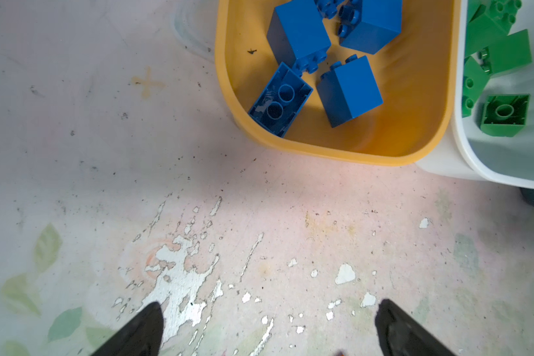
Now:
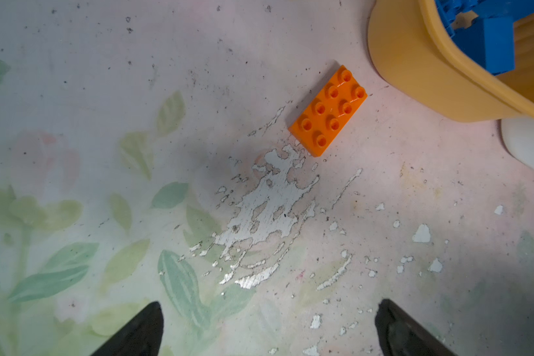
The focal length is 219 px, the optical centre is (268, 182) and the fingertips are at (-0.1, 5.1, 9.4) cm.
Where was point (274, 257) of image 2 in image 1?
[190, 348]
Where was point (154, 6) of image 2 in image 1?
[6, 153]
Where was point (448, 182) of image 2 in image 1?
[360, 214]
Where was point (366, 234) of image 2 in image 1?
[283, 293]
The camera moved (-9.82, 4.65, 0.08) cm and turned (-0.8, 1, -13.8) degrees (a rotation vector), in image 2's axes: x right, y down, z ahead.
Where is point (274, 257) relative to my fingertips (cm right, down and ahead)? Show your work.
Same point in image 1: (190, 348)
Lens distortion: small
Corrected for the turn = (190, 348) rotated by (0.8, -1, 13.8) degrees = (149, 321)
Parallax in x = 149 - 274 = -125 px
Pixels from centre = 149 - 268 = -119 px
Depth = (focal length * move right - pixels from centre * move ahead) / parallax = (219 * (-9.82) - (-119) * 0.08) / (-125) = (-2150.58 - (-9.52)) / (-125) = -2141.06 / (-125) = 17.1 cm
Right of the camera ≈ 0.4 cm
Down from the camera ≈ 5.5 cm
Offset = (right, down, depth) - fingertips = (0.4, 5.5, 17.1) - (-0.1, 5.1, 9.4) = (0.5, 0.4, 7.7) cm
If I closed now, would that point be between the fingertips? no
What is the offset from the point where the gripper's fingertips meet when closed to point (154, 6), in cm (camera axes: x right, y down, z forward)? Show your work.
Same point in image 1: (6, 153)
Lens distortion: small
Corrected for the turn = (6, 153) rotated by (0.8, -1, 13.8) degrees = (11, 86)
Parallax in x = 11 - 154 = -143 px
Pixels from centre = 11 - 268 = -257 px
Depth = (focal length * move right - pixels from centre * move ahead) / parallax = (219 * (-9.82) - (-257) * 0.08) / (-143) = (-2150.58 - (-20.56)) / (-143) = -2130.02 / (-143) = 14.9 cm
Right of the camera ≈ -7.7 cm
Down from the camera ≈ -11.2 cm
Offset = (right, down, depth) - fingertips = (-7.7, -11.2, 14.9) - (-0.1, 5.1, 9.4) = (-7.6, -16.3, 5.5) cm
If I closed now, would that point be between the fingertips? no
